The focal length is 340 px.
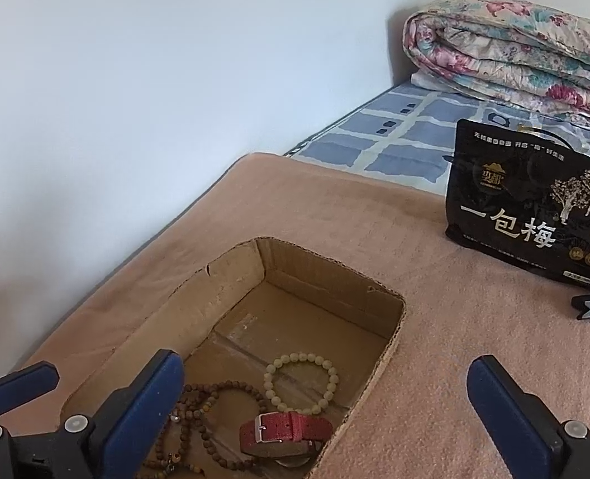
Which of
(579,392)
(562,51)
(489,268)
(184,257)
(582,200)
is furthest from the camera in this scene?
(562,51)

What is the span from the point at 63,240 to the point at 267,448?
34.0 centimetres

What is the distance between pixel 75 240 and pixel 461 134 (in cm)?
46.0

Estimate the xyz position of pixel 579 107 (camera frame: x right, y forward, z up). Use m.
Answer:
(0.764, 0.649, 0.377)

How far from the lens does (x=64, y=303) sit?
0.37 m

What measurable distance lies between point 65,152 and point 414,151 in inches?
21.77

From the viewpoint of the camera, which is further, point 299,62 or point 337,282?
point 299,62

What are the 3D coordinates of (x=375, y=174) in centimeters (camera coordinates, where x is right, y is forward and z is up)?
(12.6, 52.9, 10.4)

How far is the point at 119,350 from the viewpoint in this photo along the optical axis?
24.4 centimetres

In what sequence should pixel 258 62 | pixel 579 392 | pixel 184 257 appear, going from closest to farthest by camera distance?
pixel 579 392 < pixel 184 257 < pixel 258 62

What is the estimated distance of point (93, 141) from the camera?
354 millimetres

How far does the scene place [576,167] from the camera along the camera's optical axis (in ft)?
0.78

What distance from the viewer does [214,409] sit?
25.4 cm

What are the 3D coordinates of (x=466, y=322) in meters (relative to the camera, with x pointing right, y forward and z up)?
(0.162, 0.291, -0.078)

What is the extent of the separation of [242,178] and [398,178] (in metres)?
0.24

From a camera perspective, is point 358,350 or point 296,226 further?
point 296,226

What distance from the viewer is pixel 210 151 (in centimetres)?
51.4

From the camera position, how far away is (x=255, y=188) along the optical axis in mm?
509

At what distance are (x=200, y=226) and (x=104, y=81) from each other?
235mm

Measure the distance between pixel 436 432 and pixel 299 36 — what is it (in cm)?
65.5

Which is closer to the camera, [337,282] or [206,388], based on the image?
[206,388]

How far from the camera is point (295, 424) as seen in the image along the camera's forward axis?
0.622 ft

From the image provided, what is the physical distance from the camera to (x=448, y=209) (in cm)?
35.7
